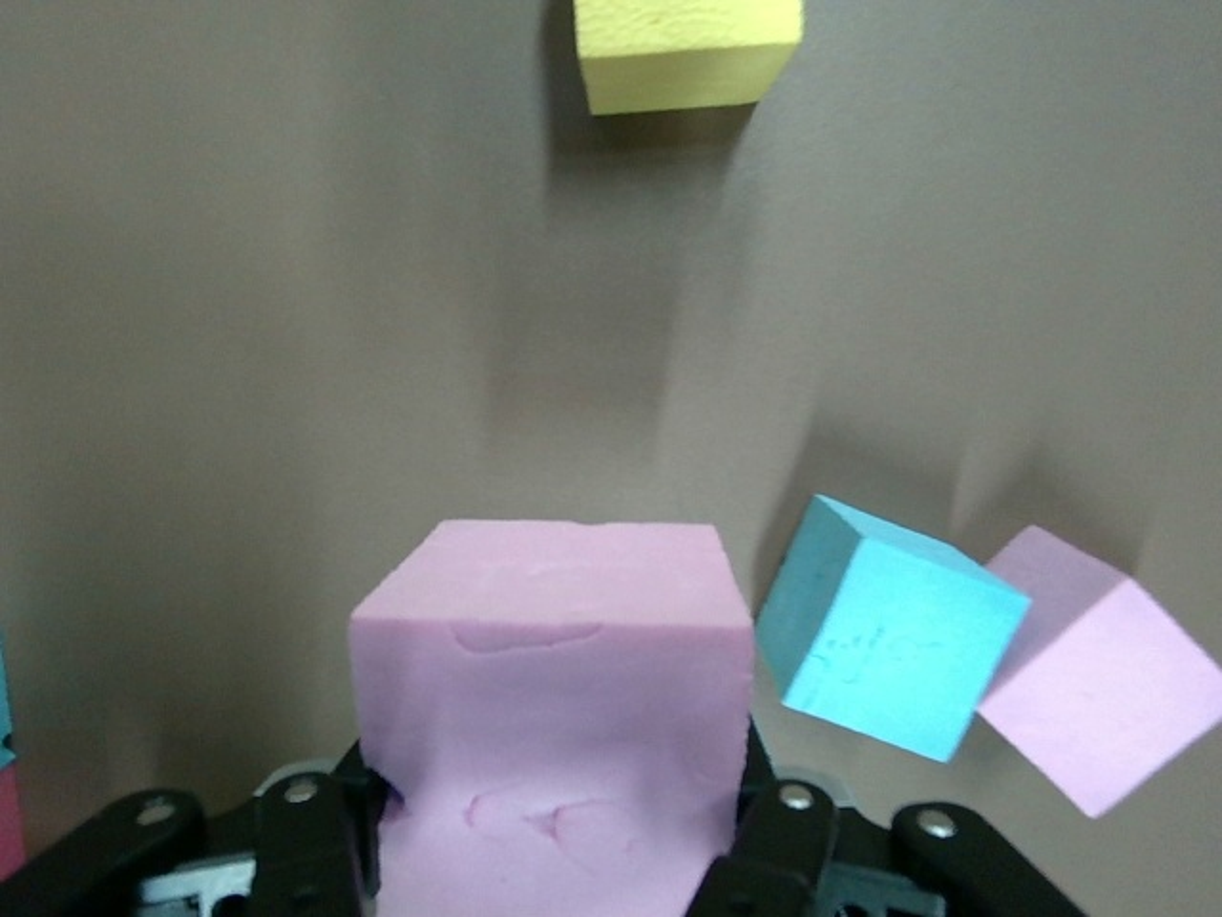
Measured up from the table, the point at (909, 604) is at 58 millimeters.
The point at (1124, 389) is 0 millimeters above the table.
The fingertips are 128 millimeters off the table.
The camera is 276 millimeters above the table.
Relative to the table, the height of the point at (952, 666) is 58 millimeters.
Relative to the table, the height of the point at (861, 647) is 58 millimeters.
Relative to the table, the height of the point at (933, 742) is 58 millimeters.
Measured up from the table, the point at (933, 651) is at 58 millimeters.
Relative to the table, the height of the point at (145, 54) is 0 millimeters.
